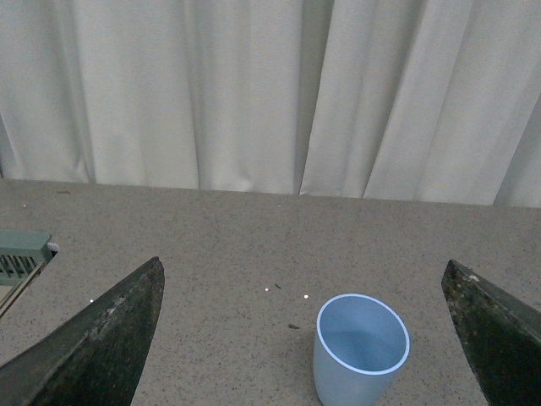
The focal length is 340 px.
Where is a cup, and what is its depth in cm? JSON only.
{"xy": [361, 347], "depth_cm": 34.1}
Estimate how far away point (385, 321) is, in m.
0.313
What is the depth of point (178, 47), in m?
0.519
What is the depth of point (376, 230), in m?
0.580
